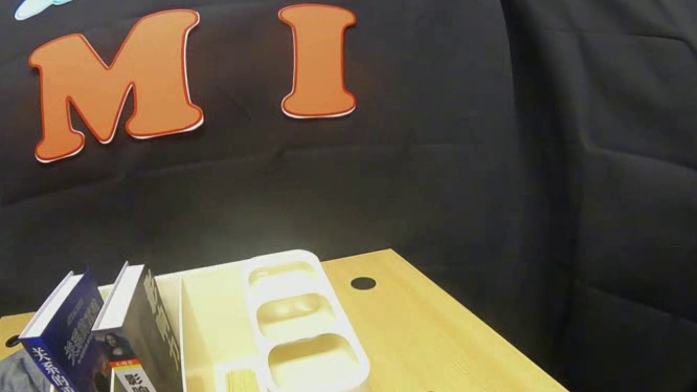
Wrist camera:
1. I'd like the distance from the camera to the spot at pixel (523, 179). (Unit: millimeters)
~853 mm.
2. Is the distance from the camera to the spot at pixel (228, 104) smaller than the distance from the camera to the spot at pixel (90, 292)? Reply YES or NO.
NO.
3. Which of the spot at pixel (154, 62) or the spot at pixel (186, 274) is the shorter distance from the camera?
The spot at pixel (186, 274).
